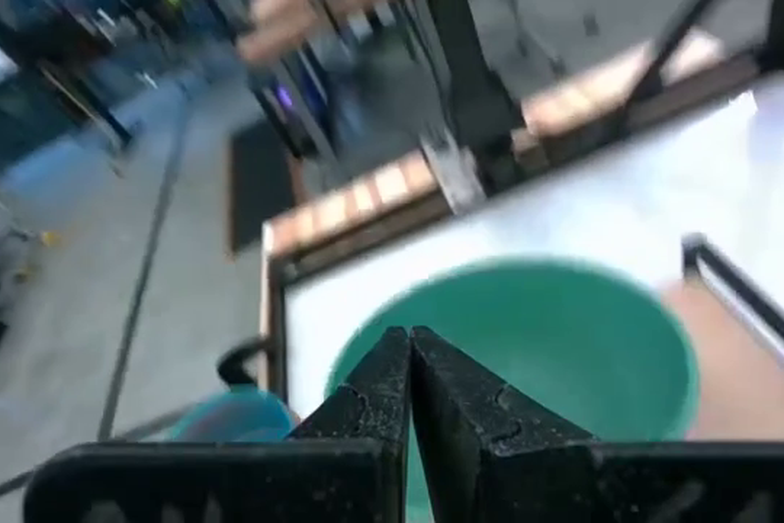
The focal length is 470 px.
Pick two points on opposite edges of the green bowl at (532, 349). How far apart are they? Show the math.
Real size: about 14.0 cm
Edges: (373, 315), (696, 368)
Apparent size = sqrt((696 - 373)^2 + (368 - 315)^2) = 327 px
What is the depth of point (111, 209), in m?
3.382
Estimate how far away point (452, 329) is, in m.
0.262
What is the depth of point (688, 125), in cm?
61.4
